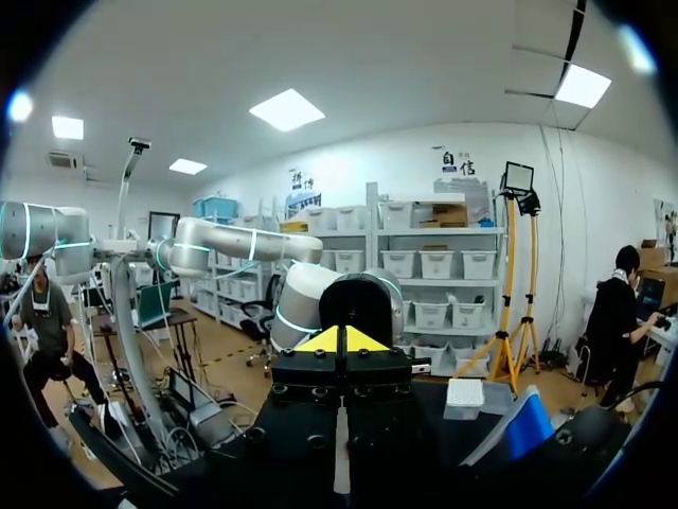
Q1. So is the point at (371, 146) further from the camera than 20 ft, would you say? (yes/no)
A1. no

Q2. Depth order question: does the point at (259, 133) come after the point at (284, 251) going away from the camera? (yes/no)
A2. yes

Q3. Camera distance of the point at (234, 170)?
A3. 11.9 ft

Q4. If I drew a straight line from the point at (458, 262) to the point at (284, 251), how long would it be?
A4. 5.7 ft

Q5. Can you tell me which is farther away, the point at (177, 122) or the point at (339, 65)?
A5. the point at (177, 122)

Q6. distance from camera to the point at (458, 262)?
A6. 6.2 ft

